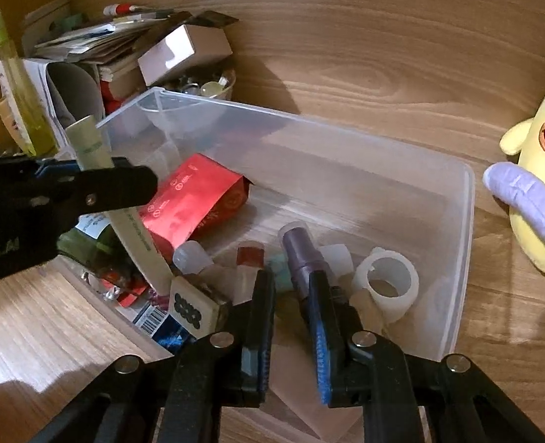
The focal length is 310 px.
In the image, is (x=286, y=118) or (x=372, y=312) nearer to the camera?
(x=372, y=312)

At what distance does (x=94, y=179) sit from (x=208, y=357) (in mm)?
82

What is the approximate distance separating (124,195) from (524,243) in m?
0.24

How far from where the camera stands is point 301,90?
0.994ft

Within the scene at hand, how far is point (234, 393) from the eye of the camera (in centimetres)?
6.9

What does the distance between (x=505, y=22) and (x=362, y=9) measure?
0.13 metres

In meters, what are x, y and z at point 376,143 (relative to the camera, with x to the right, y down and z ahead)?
(0.062, -0.046, 0.171)

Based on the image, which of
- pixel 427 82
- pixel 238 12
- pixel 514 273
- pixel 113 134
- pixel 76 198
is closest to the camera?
pixel 76 198

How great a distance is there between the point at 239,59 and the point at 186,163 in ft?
0.50

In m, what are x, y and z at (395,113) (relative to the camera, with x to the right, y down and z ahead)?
(0.123, -0.107, 0.276)

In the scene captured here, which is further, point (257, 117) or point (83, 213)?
point (257, 117)

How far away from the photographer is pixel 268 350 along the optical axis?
0.08m

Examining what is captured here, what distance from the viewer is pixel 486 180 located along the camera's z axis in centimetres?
19.1

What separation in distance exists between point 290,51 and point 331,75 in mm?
49

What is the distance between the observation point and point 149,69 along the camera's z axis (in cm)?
26.6

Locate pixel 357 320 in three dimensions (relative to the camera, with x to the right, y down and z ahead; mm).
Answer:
(26, 31, 89)

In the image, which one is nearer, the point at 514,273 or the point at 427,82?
the point at 514,273

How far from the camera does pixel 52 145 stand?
0.32m

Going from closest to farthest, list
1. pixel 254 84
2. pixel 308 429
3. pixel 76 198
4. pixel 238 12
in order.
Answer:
1. pixel 76 198
2. pixel 308 429
3. pixel 238 12
4. pixel 254 84

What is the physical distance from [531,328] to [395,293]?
114 mm

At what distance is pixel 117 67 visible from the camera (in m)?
0.26

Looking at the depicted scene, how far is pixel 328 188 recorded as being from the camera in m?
0.22

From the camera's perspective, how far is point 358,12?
220 millimetres
